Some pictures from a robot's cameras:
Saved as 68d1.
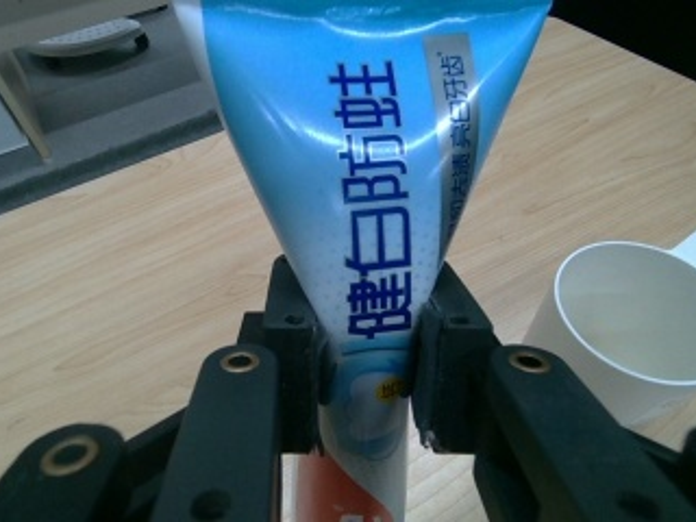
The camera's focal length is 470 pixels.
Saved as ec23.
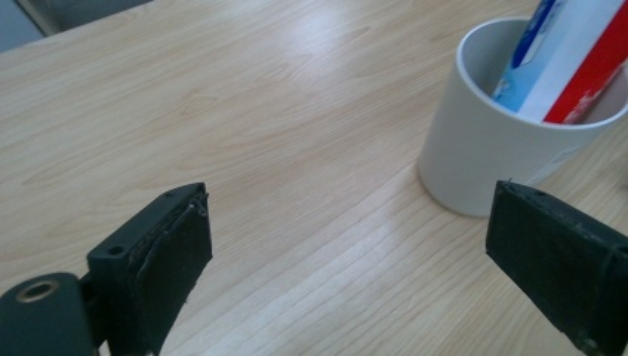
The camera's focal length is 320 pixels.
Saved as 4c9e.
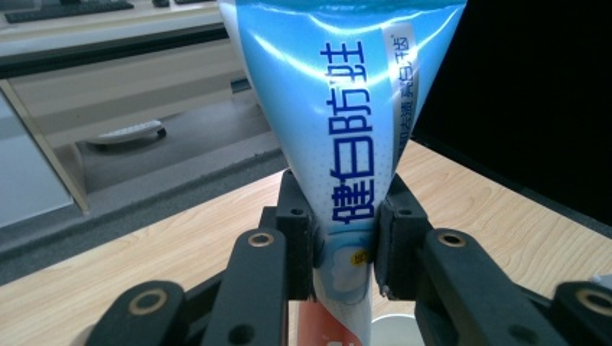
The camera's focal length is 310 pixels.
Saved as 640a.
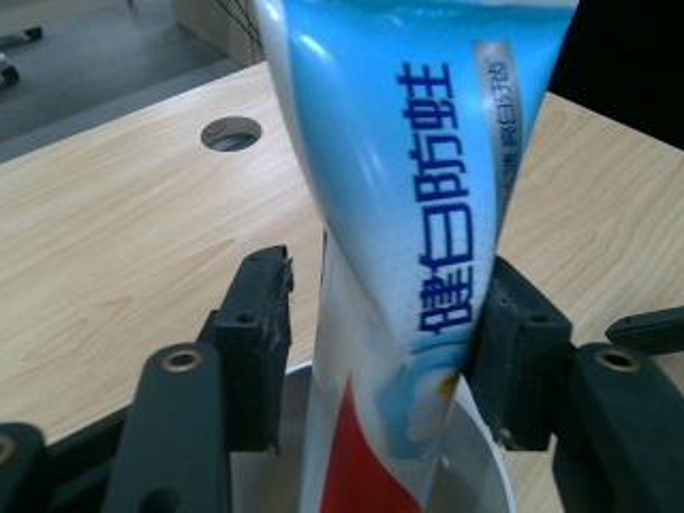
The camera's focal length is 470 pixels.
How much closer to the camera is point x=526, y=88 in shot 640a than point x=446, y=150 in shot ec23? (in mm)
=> 112 mm
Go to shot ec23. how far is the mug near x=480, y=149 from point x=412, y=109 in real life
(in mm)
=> 109 mm
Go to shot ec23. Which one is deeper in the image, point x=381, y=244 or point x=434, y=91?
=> point x=434, y=91
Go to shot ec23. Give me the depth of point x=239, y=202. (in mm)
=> 226 mm
